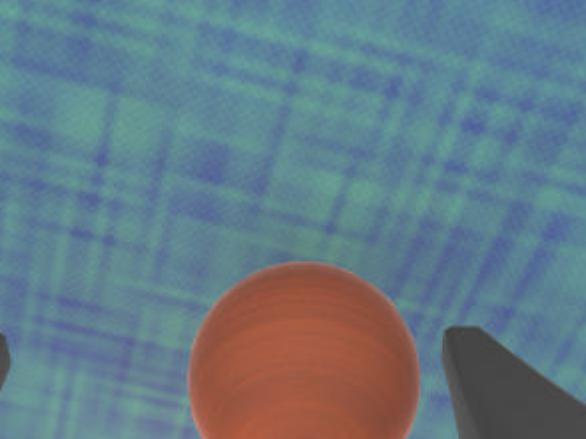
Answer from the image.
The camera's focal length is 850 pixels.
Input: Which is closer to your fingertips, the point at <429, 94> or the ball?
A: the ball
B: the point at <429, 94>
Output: A
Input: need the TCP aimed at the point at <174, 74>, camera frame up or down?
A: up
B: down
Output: A
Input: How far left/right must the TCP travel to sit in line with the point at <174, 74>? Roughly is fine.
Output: 1 centimeter left
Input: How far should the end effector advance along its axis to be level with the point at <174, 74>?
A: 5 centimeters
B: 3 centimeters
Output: B
